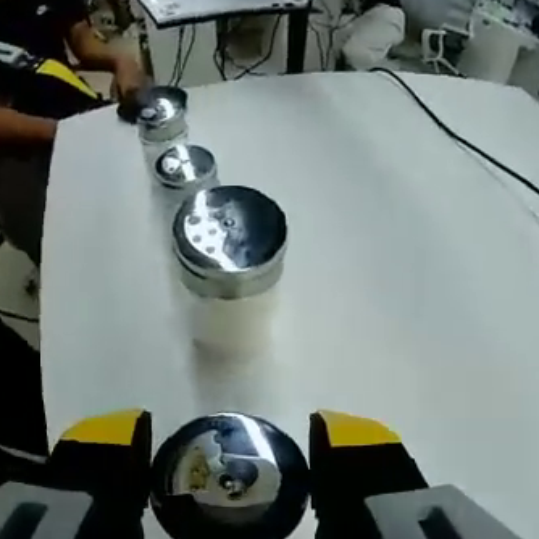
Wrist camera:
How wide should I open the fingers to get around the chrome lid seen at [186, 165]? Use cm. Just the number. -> 5
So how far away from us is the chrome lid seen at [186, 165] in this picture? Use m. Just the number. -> 0.24
